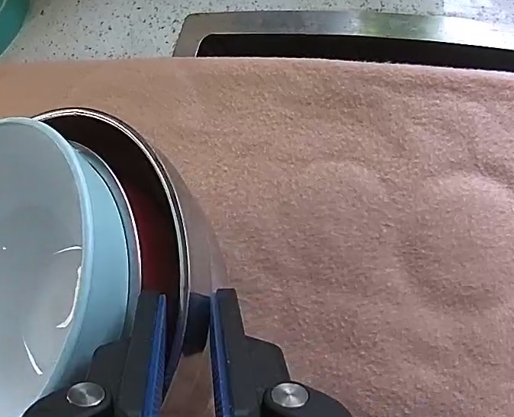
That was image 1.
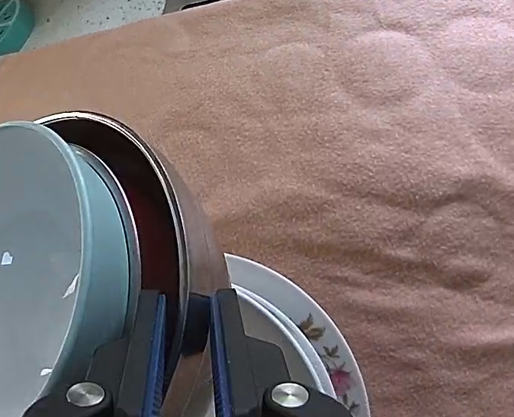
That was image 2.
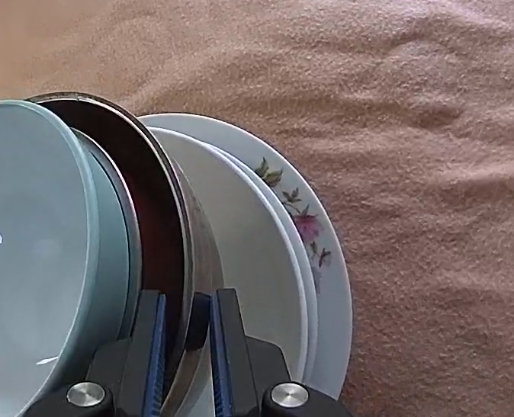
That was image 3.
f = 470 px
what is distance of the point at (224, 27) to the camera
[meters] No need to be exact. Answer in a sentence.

The estimated depth of the point at (224, 27) from the camera is 0.26 meters.

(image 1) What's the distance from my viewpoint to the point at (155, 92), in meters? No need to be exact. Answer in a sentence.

The camera sees the point at (155, 92) at a depth of 0.28 meters.

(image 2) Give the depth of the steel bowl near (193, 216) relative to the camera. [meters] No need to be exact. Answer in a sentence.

From the lens, the steel bowl near (193, 216) is about 0.13 meters away.

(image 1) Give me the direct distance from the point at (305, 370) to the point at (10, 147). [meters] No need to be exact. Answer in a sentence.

The vector from the point at (305, 370) to the point at (10, 147) has a length of 0.15 meters.

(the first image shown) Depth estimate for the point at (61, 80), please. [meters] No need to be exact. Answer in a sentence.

By my estimate, the point at (61, 80) is 0.31 meters from the camera.

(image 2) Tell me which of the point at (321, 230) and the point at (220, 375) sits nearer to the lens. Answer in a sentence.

Depth-wise, of the point at (321, 230) and the point at (220, 375), the nearer is the point at (220, 375).

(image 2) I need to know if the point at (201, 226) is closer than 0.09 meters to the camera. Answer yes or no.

no

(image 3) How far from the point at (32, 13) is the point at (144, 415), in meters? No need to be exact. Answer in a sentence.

Taking depth into account, the point at (144, 415) and the point at (32, 13) are 0.37 meters apart.

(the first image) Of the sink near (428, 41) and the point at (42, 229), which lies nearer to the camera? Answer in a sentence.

Depth-wise, of the sink near (428, 41) and the point at (42, 229), the nearer is the point at (42, 229).

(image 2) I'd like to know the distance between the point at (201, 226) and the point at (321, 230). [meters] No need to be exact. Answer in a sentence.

The distance of the point at (201, 226) from the point at (321, 230) is about 0.14 meters.

